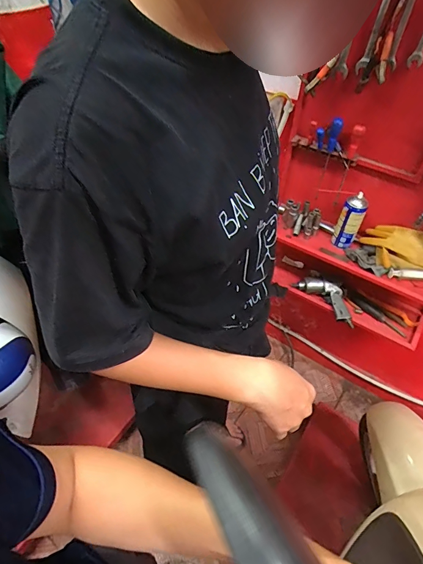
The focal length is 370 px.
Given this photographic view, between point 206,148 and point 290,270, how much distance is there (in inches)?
37.46

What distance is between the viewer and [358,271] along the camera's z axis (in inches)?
42.76

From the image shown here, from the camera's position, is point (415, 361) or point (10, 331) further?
point (415, 361)

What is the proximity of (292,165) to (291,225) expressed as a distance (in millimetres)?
190

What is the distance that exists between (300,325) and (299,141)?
2.729ft

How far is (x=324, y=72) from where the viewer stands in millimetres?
905

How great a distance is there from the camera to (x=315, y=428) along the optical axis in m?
1.391

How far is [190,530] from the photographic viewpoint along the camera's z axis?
326mm

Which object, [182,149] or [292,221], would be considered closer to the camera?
[182,149]

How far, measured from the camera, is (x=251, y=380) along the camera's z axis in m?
0.435

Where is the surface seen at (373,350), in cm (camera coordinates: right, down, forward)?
(66.8, 28.2, 151.0)

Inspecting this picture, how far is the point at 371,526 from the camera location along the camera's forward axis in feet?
1.802

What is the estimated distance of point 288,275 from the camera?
1.374m

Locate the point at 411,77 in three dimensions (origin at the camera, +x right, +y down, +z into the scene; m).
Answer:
(0.461, -0.473, 0.844)

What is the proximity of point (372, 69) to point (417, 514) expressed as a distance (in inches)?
35.71

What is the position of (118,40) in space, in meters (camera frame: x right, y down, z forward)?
(-0.084, -0.216, 0.328)

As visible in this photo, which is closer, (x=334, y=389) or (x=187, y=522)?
(x=187, y=522)

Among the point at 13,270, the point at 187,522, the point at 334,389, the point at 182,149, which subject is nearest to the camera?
the point at 187,522

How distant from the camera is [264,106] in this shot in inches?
18.32

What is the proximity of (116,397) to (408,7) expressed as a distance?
1.286 metres

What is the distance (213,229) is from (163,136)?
121 mm

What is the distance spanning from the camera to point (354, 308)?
120.3cm

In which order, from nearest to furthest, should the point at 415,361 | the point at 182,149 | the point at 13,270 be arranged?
the point at 182,149 < the point at 13,270 < the point at 415,361
